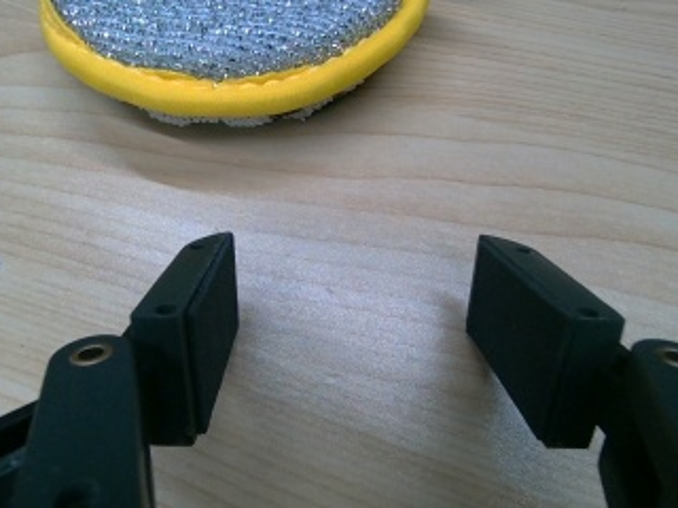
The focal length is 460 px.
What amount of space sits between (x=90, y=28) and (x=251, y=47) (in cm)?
4.3

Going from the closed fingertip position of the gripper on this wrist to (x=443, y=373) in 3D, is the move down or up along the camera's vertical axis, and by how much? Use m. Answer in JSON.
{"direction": "down", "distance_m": 0.020}

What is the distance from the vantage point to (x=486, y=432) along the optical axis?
9.8cm

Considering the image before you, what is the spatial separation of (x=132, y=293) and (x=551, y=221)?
11.0 centimetres

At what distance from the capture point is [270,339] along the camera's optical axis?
0.105m

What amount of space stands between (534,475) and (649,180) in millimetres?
90

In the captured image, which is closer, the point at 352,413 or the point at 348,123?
the point at 352,413

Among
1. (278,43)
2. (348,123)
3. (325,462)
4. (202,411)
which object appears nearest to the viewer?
(202,411)

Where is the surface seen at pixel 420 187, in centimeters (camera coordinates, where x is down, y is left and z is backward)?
(-1.8, -2.2, -12.9)

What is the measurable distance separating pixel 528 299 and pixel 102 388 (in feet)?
0.207

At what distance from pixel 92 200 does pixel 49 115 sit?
3.8cm

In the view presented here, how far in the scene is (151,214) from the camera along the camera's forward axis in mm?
120

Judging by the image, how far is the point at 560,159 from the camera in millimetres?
136

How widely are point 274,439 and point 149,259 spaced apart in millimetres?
54

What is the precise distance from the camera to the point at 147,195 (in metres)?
0.123

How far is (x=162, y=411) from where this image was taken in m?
0.067

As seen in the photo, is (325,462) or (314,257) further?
(314,257)

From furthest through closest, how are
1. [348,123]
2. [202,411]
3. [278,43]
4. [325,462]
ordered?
1. [348,123]
2. [278,43]
3. [325,462]
4. [202,411]

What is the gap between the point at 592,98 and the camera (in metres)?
0.150

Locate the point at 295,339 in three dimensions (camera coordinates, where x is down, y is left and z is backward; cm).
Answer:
(2.0, 1.0, -10.6)

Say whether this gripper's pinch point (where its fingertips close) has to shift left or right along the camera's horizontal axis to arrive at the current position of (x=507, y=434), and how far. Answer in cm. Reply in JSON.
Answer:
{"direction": "right", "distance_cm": 3.2}

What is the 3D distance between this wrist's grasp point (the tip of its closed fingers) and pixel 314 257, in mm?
12

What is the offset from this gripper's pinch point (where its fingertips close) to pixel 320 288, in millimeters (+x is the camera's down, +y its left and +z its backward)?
(2, 8, 0)

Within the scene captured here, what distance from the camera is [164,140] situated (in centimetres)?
13.3

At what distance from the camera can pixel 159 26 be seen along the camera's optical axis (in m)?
0.114

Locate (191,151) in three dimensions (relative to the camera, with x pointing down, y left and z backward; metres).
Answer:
(-0.030, 0.043, -0.131)

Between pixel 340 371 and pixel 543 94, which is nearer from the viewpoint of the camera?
pixel 340 371
